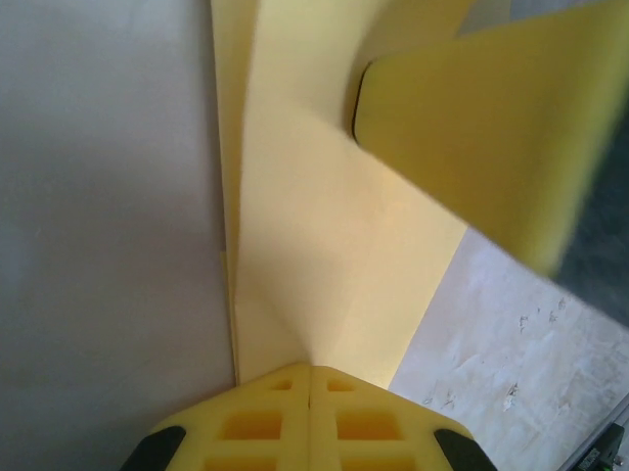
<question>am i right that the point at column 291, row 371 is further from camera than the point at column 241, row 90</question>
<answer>yes</answer>
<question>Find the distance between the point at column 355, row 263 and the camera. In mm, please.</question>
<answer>94 millimetres</answer>
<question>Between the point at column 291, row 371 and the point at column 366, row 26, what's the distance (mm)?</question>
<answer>70 millimetres</answer>
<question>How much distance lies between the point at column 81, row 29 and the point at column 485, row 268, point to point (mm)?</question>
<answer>134 millimetres</answer>
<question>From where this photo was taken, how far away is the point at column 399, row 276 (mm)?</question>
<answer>107 millimetres</answer>
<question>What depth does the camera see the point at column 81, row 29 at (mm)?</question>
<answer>52 millimetres</answer>
